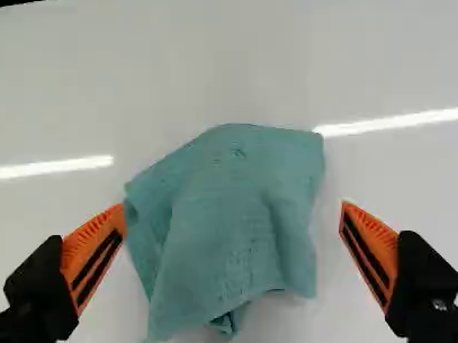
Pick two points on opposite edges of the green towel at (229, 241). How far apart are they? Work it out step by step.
True size ~ 19.6 cm
Edges: (218, 126), (238, 328)
Apparent size = sqrt((238 - 218)**2 + (328 - 126)**2) = 203 px
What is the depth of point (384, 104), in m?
0.327
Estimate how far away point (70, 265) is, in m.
0.122
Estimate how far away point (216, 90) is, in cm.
34.0
